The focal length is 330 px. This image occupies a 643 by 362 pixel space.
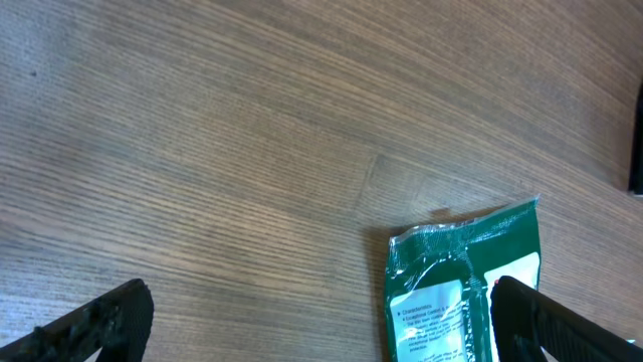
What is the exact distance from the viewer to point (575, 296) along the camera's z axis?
276 millimetres

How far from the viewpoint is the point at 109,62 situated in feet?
0.493

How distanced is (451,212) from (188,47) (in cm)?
18.8

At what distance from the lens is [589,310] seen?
0.931 ft

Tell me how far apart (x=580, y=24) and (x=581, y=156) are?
0.100 meters

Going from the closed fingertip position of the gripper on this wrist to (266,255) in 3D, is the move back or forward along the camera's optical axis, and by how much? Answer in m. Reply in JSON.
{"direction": "forward", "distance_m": 0.090}

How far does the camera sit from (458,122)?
21.6 centimetres

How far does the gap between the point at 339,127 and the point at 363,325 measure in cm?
12.7

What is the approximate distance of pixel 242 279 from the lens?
18.2cm

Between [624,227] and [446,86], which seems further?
[624,227]

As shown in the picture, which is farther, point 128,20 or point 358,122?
point 358,122

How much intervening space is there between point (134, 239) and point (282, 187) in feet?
0.260

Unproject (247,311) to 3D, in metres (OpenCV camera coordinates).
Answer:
(-0.043, 0.073, 0.185)

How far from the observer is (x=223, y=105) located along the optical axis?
0.168 meters

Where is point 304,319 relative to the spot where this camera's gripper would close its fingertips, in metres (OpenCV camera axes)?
(-0.010, 0.049, 0.102)

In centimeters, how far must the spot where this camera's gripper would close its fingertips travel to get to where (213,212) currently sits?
9.8

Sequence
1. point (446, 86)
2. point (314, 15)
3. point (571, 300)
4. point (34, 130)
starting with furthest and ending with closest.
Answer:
1. point (571, 300)
2. point (446, 86)
3. point (314, 15)
4. point (34, 130)

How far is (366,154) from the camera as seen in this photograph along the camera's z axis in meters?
0.197

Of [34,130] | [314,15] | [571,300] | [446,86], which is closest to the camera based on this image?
[34,130]

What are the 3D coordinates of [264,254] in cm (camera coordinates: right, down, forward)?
(-3.3, 4.1, 18.4)

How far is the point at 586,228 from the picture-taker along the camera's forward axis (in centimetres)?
27.0

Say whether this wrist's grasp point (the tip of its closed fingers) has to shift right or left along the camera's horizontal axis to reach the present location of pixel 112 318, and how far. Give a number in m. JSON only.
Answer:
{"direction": "left", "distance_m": 0.045}

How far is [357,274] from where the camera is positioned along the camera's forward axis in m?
0.205

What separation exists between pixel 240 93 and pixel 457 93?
13.9 centimetres

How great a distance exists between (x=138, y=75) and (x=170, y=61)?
0.016 metres

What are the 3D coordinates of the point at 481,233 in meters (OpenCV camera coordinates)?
(0.109, 0.036, 0.224)

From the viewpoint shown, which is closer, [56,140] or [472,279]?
[56,140]
